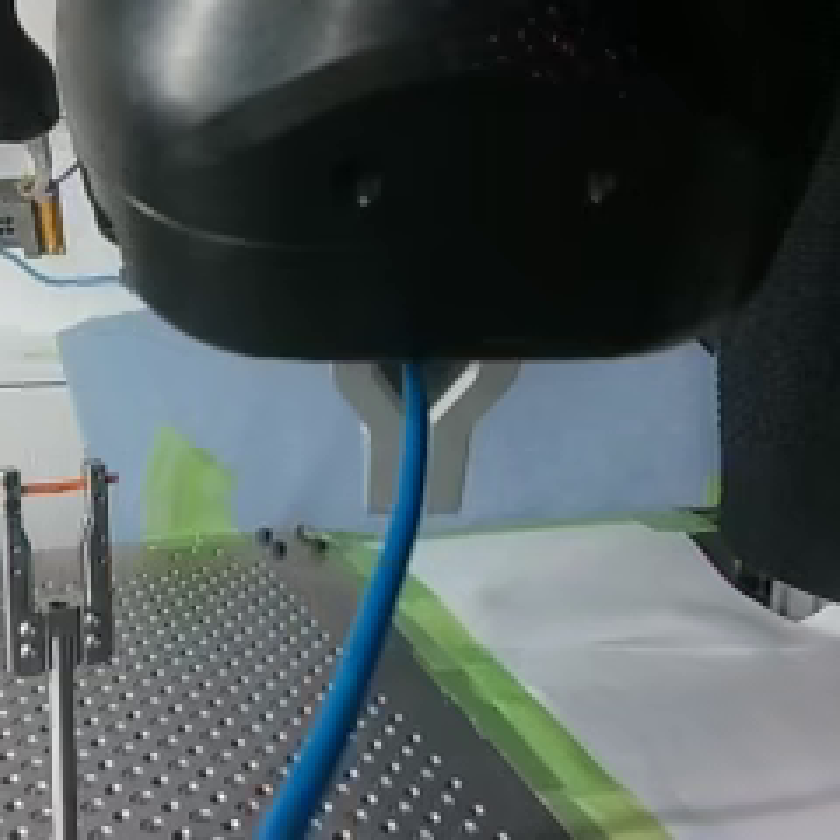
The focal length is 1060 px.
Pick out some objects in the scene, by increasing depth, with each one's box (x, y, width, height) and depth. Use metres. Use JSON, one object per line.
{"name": "metal clamp stand", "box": [0, 458, 116, 382], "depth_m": 0.324}
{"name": "green tape", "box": [340, 542, 328, 298], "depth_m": 0.469}
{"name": "green tape", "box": [144, 427, 90, 115], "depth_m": 0.768}
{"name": "green tape", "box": [329, 511, 389, 31], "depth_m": 0.869}
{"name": "blue cloth", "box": [60, 312, 658, 227], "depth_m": 1.033}

